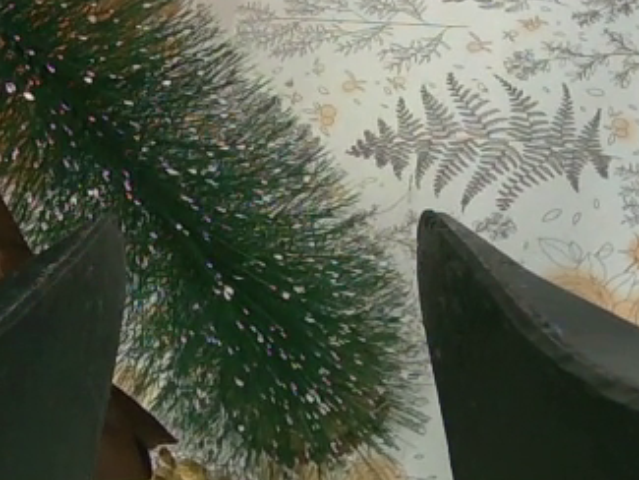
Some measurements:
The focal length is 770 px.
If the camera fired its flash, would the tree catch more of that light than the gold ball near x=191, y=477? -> Yes.
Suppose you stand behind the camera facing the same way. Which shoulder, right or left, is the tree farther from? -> Right.
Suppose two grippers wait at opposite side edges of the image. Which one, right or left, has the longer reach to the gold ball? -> Right.
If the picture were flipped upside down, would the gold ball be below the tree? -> No.
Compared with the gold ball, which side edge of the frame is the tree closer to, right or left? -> Left.
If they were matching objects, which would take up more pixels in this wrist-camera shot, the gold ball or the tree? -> The tree.
